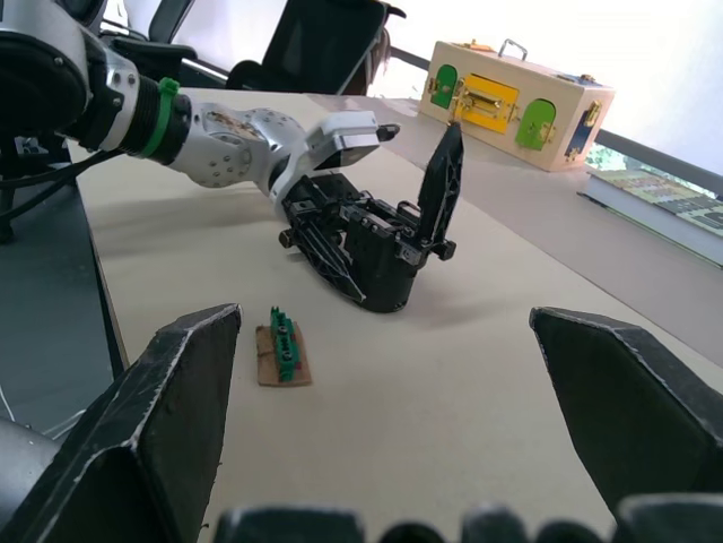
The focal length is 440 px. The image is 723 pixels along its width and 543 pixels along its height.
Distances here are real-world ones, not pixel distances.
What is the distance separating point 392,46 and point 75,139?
4.011 ft

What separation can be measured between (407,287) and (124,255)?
0.672ft

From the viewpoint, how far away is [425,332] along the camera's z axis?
12.13 inches

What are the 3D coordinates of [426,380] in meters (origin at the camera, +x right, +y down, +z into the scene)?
(0.038, 0.068, 0.268)

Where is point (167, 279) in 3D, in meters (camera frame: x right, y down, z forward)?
(-0.134, 0.008, 0.304)

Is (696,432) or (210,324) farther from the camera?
(210,324)

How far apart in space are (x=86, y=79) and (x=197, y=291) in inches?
5.74

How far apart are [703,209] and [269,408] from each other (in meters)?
0.638

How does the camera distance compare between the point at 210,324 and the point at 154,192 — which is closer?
the point at 210,324

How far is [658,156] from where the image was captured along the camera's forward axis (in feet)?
2.791

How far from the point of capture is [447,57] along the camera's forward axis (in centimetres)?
80.8

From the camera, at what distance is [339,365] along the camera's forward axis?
0.266 meters

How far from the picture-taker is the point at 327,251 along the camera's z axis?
33.3 cm

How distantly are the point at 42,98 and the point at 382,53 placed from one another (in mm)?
1283

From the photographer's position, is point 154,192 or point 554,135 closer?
point 154,192

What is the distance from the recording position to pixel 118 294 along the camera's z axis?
282 mm

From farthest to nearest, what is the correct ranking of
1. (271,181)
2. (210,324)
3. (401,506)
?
(271,181) → (401,506) → (210,324)

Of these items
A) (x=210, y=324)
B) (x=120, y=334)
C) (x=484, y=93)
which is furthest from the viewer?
(x=484, y=93)

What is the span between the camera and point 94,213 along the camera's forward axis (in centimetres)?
35.8

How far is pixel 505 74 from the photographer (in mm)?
739

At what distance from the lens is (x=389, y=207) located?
319 millimetres

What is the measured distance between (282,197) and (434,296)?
14.4 centimetres

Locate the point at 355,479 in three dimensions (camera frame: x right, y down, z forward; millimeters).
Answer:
(-4, 97, 205)
